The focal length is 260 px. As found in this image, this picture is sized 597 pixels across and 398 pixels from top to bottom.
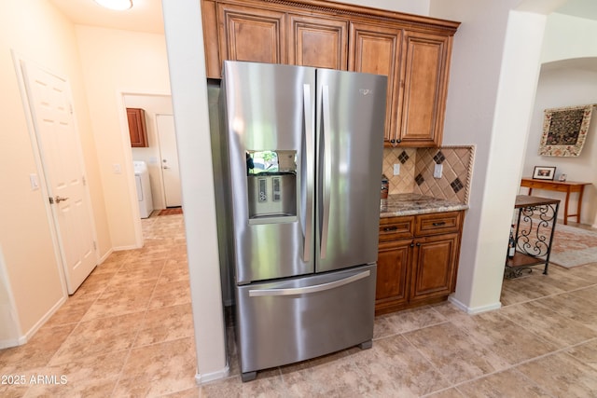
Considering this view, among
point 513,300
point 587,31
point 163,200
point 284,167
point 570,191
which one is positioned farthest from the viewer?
point 163,200

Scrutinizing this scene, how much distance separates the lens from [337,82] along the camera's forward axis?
1.37m

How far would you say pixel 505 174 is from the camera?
6.62 ft

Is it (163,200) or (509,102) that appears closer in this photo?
(509,102)

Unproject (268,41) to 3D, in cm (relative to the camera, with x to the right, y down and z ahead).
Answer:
(-20, -103, 170)

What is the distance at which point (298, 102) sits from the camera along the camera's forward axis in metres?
1.32

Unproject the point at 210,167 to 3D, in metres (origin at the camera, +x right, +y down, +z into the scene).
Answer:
(-0.46, -0.17, 1.37)

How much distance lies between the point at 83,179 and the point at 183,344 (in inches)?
89.3

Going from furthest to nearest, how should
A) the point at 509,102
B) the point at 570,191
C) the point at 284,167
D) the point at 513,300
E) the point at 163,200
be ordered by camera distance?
the point at 163,200 → the point at 570,191 → the point at 513,300 → the point at 509,102 → the point at 284,167

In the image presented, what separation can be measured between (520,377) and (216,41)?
2767 mm

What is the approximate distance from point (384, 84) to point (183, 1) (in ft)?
3.56

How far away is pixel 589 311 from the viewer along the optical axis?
7.31 feet

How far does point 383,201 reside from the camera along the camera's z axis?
2.29m

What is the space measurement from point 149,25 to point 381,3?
2564 millimetres

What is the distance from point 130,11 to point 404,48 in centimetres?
274

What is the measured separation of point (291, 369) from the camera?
1.68 meters

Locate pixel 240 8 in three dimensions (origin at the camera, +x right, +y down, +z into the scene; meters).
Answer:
(-0.36, -1.17, 1.60)

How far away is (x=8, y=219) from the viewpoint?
184cm

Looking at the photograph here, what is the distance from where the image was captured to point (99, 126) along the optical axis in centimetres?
323

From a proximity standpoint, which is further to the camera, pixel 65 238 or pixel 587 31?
pixel 587 31

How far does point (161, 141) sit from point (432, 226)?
5.52 metres

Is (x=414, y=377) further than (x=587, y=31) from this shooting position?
No

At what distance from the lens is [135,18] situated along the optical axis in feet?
9.29
